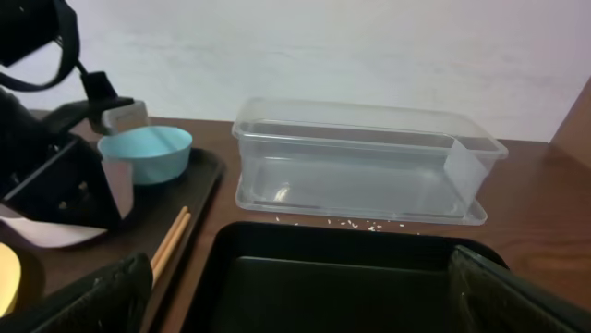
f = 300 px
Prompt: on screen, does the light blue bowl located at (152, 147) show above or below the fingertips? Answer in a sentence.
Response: In the image, the light blue bowl located at (152, 147) is above the fingertips.

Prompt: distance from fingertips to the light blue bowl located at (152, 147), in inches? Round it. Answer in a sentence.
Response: The fingertips are 16 inches from the light blue bowl.

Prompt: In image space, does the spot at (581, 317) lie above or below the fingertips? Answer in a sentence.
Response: In the picture, the spot at (581, 317) is below the fingertips.

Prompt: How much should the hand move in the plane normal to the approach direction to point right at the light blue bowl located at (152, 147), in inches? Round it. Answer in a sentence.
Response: Aligning the claw with the light blue bowl located at (152, 147) in the gripper frame takes 8 inches left and 4 inches down.

